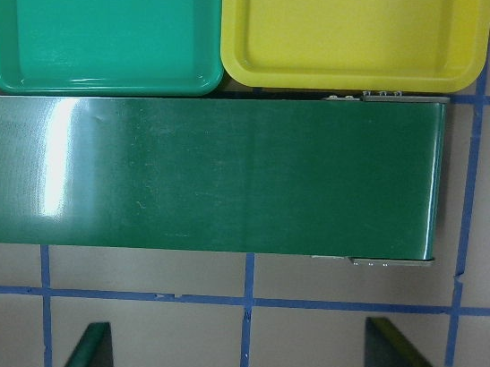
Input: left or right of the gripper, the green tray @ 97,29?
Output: Left
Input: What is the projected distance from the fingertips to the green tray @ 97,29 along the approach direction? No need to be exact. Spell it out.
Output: Three hundred twenty-two millimetres
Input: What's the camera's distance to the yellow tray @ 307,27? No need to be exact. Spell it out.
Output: Four hundred forty-five millimetres
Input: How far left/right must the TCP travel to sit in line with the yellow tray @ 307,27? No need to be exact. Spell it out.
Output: Ninety-six millimetres to the right
